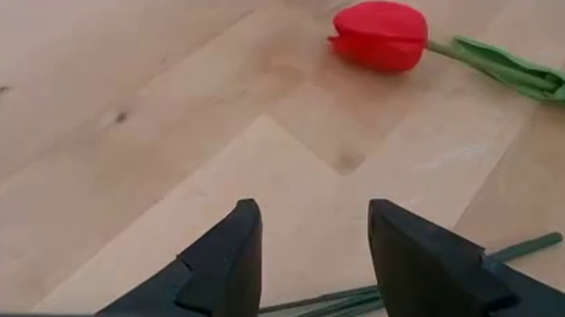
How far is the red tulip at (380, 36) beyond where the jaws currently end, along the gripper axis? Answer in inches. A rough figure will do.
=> 4
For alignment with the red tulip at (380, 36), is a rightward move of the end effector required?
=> Yes.
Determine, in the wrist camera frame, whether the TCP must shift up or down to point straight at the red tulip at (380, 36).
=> up
